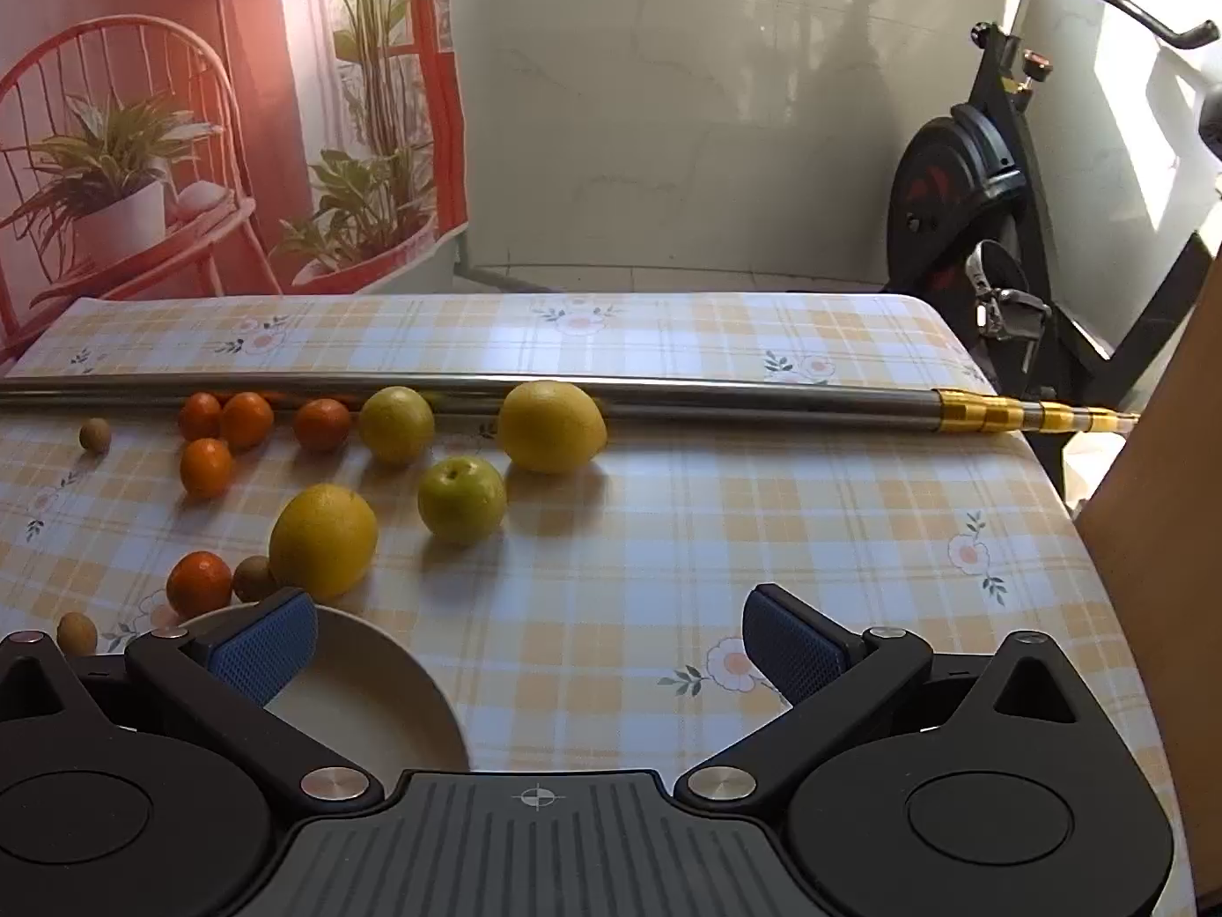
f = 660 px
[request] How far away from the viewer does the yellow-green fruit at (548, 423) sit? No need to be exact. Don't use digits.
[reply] Three hundred sixty-seven millimetres.
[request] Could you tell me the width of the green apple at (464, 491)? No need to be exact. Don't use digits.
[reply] Forty-six millimetres.
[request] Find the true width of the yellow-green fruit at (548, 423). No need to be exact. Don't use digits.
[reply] Sixty-one millimetres.
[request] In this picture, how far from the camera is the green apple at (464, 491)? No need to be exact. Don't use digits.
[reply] Three hundred thirty-eight millimetres.
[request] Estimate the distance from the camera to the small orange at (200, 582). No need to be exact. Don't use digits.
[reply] Three hundred nine millimetres.
